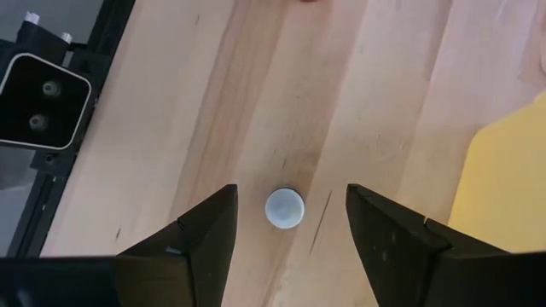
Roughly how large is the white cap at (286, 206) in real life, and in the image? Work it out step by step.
True size: about 1.7 cm
Endpoints: (271, 222), (299, 194)
Size in pixels = sqrt((299 - 271)^2 + (222 - 194)^2) = 40 px
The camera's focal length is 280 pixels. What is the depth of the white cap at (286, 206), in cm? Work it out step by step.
Distance from the camera = focal length * true size / size in pixels = 280 * 1.7 / 40 = 11.9 cm
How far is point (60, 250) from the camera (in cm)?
16.4
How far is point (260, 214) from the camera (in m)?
0.156
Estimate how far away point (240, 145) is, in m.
0.161
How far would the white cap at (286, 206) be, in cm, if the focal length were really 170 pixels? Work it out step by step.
Distance from the camera = focal length * true size / size in pixels = 170 * 1.7 / 40 = 7.2 cm
